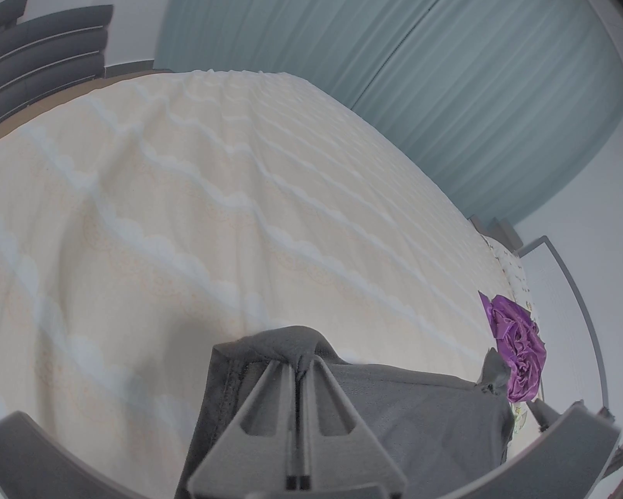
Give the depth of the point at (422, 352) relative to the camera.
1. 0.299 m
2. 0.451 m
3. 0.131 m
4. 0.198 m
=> 4.
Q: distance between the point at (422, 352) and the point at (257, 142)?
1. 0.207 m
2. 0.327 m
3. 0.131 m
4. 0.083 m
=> 2.
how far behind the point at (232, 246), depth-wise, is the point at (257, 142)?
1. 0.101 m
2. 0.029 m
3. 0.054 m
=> 1.
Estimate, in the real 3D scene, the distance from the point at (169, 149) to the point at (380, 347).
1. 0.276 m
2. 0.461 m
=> 1.
